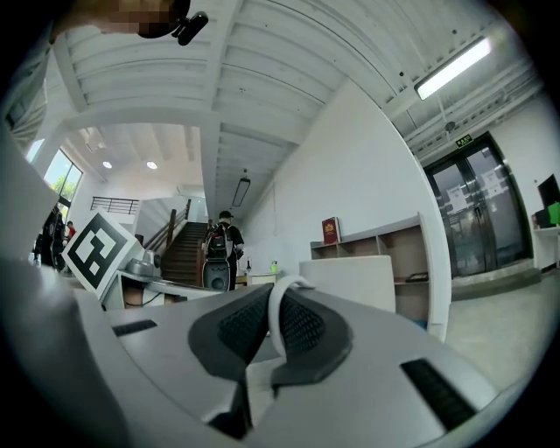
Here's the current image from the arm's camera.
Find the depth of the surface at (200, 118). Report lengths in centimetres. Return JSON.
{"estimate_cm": 118.9}
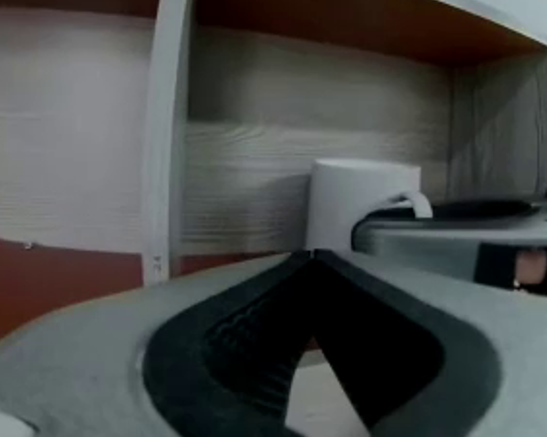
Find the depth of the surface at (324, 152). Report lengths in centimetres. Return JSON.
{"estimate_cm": 27.2}
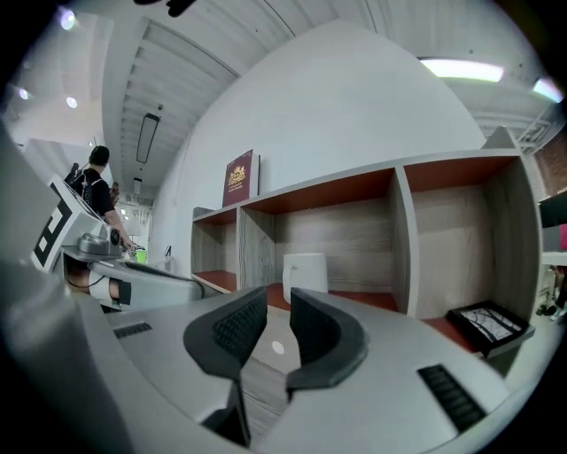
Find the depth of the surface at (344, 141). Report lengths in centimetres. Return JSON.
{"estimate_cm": 30.0}
